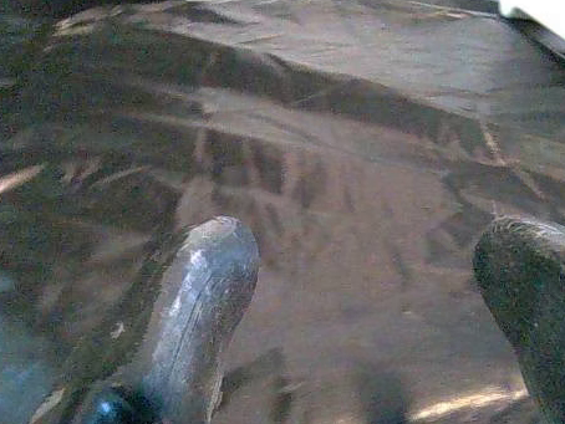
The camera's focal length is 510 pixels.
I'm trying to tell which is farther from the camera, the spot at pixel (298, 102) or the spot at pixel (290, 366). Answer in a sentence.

The farther one is the spot at pixel (298, 102).

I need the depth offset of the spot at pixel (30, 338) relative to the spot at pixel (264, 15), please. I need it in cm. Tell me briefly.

Looks like -37.3 centimetres.

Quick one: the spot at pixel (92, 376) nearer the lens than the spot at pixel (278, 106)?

yes

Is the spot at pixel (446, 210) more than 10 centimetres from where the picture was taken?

yes

